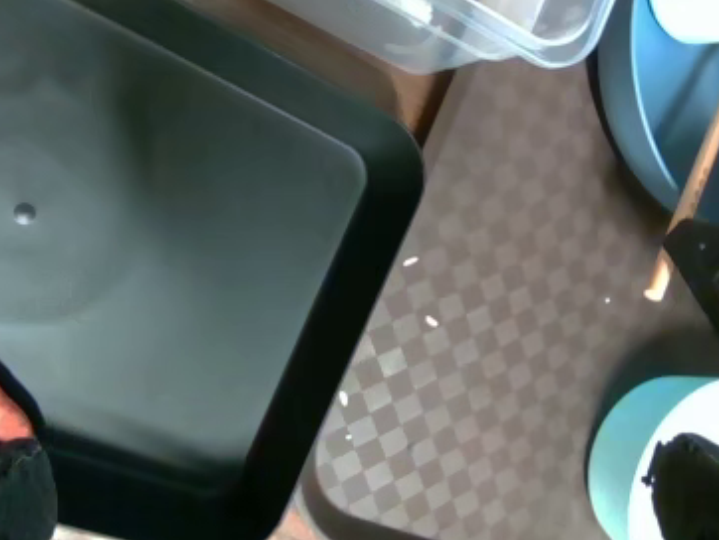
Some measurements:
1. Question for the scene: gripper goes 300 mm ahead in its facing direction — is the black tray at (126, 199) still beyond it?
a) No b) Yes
a) No
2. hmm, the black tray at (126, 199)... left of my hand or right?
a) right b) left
b) left
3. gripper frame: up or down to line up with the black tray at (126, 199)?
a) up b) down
b) down
